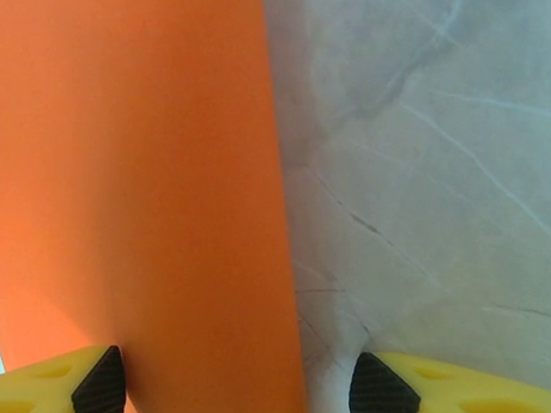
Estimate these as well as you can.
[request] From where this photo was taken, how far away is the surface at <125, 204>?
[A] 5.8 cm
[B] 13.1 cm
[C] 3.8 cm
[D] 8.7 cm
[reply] [D] 8.7 cm
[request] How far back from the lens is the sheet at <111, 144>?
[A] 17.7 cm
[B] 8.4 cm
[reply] [B] 8.4 cm
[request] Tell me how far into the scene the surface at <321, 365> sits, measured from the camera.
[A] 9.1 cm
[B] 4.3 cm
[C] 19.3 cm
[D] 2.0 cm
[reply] [A] 9.1 cm
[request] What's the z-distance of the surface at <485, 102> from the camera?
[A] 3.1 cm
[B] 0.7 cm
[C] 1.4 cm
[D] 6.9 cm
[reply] [D] 6.9 cm
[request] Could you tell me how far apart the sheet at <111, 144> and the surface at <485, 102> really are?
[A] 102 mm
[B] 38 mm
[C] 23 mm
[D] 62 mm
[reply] [D] 62 mm
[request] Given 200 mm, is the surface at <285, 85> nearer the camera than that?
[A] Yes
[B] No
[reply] [A] Yes
